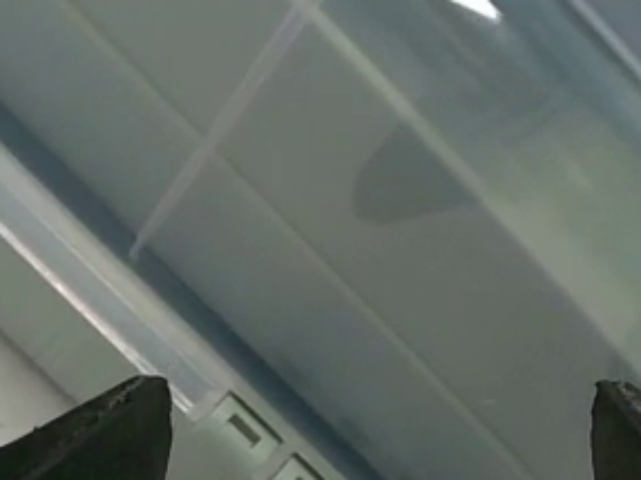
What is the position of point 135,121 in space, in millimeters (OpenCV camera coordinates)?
(-36, -23, 179)

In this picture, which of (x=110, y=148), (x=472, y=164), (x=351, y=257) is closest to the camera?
(x=472, y=164)

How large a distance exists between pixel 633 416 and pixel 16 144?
145 mm

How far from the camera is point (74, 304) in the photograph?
204 millimetres

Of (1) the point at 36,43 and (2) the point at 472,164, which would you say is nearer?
(2) the point at 472,164

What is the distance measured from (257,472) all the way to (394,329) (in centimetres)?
5.0

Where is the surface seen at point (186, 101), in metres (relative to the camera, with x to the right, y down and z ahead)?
(-0.024, -0.025, 0.168)

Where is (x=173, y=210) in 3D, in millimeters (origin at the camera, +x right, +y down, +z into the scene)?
(-30, -6, 187)

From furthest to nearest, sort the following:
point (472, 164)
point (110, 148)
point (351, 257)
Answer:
point (110, 148) > point (351, 257) > point (472, 164)

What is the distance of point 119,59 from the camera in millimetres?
171

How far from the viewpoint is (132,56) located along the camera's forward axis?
16.9 centimetres

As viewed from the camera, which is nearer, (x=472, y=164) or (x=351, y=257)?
(x=472, y=164)

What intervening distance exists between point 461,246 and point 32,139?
0.103 meters

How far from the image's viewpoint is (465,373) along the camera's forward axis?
0.544 ft

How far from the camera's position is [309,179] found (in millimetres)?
162

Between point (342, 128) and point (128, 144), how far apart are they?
2.10 inches

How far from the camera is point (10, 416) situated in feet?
0.918

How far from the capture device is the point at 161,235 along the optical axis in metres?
0.194

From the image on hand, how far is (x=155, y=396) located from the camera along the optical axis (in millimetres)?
147

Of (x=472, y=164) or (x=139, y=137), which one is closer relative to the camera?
(x=472, y=164)

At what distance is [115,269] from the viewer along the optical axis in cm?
19.9

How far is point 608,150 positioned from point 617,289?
0.023 metres
